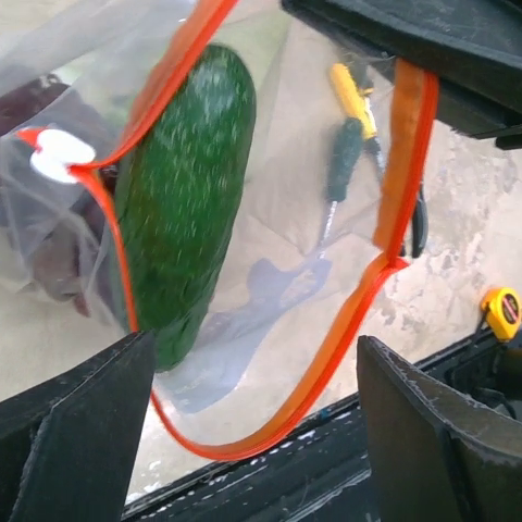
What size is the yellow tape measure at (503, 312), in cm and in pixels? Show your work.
Physical size ≈ 6.7 cm
Opposite edges: (494, 288), (514, 337)
Size in pixels = √((514 - 494)² + (337 - 288)²) = 53 px
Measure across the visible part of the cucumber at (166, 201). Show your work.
Physical size ≈ 3.9 cm
Opposite edges: (115, 187), (233, 220)
Size in pixels = √((233 - 115)² + (220 - 187)²) = 123 px
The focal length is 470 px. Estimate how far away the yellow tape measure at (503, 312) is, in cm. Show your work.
Distance from the camera = focal length · physical size / size in pixels = 470 · 6.7 / 53 = 59.4 cm
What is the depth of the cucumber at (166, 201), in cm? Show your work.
Distance from the camera = focal length · physical size / size in pixels = 470 · 3.9 / 123 = 14.9 cm
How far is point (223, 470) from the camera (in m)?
0.38
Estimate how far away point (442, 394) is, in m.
0.09
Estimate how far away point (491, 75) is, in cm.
11.8
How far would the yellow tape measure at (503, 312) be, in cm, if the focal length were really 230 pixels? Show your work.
Distance from the camera = focal length · physical size / size in pixels = 230 · 6.7 / 53 = 29.1 cm
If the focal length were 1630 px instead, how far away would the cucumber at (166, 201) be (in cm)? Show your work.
Distance from the camera = focal length · physical size / size in pixels = 1630 · 3.9 / 123 = 51.7 cm
